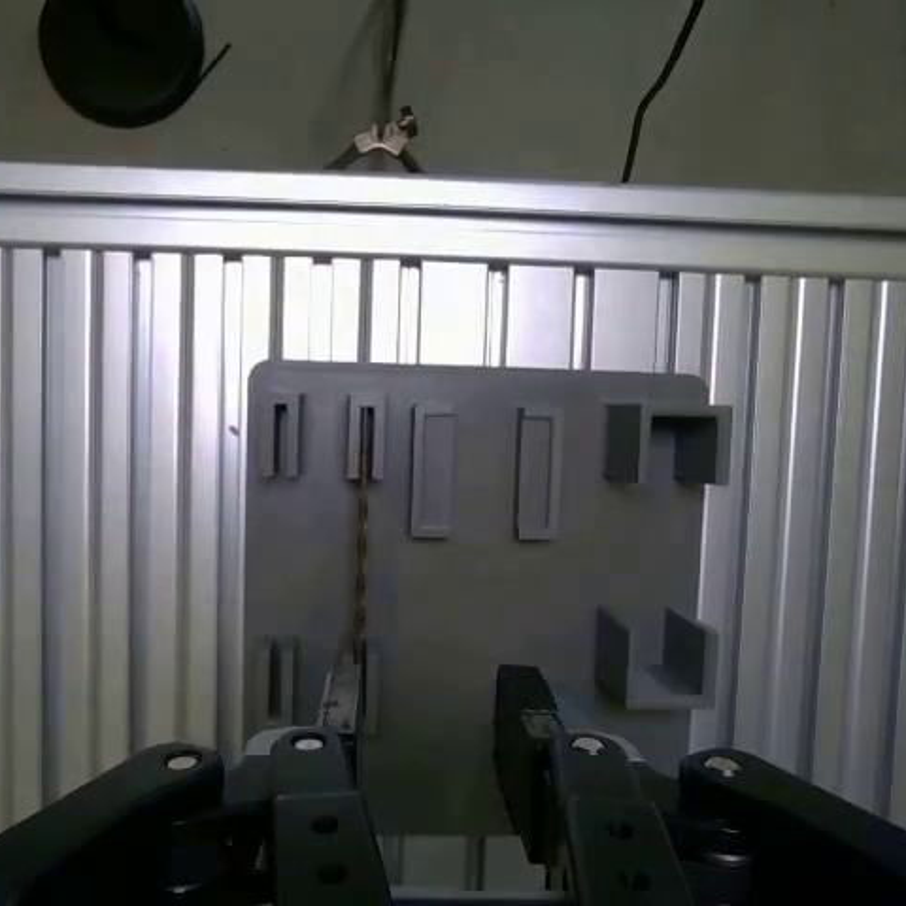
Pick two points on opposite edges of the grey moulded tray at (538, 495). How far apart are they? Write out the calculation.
Physical size: about 21.4 cm
Edge pixels: (475, 833), (490, 370)
Size in pixels = sqrt((490 - 475)^2 + (833 - 370)^2) = 463 px
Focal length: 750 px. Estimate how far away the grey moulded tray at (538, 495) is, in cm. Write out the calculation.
Distance = focal length * physical size / size in pixels = 750 * 21.4 / 463 = 34.7 cm
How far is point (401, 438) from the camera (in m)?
0.33
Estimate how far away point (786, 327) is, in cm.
34.3
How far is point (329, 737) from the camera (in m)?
0.12
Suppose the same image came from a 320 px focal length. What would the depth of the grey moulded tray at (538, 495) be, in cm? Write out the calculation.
Distance = focal length * physical size / size in pixels = 320 * 21.4 / 463 = 14.8 cm
